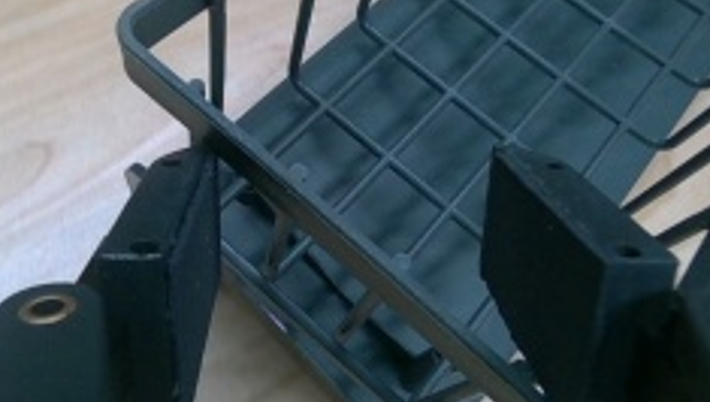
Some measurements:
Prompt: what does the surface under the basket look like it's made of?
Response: It looks like light-coloured wood or a wood-effect laminate.

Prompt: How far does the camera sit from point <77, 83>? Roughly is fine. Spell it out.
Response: twenty centimetres

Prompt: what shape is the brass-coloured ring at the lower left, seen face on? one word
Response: Round

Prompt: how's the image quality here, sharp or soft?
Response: It's fairly soft and low-res, with fine detail a bit blurred.

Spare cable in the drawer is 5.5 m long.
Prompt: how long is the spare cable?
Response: 5.5 m

